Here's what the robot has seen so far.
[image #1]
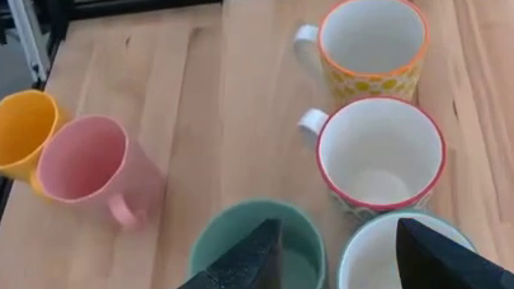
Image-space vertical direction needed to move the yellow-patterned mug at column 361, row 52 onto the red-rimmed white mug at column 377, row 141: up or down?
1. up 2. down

2

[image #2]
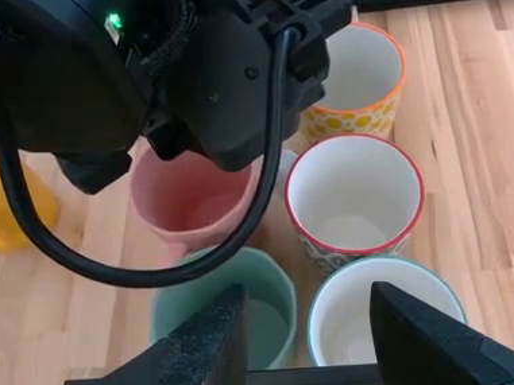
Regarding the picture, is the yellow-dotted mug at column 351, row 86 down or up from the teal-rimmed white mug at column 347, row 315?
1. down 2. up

2

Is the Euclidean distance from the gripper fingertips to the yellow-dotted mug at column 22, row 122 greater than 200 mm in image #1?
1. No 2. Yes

2

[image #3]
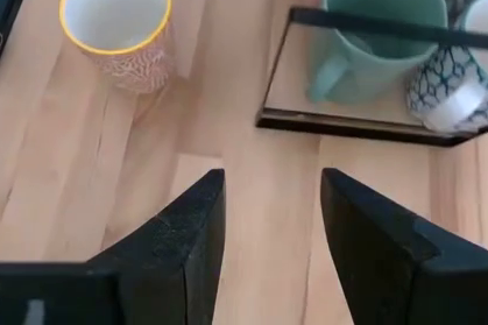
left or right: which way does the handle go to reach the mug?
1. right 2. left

2

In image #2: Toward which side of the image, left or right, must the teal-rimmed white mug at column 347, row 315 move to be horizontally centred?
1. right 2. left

2

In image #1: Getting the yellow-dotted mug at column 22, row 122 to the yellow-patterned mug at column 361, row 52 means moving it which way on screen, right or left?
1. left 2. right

2

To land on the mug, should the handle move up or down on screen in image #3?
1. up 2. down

1

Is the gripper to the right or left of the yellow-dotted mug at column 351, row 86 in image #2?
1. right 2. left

2

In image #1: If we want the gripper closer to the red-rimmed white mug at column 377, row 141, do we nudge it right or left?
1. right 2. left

1

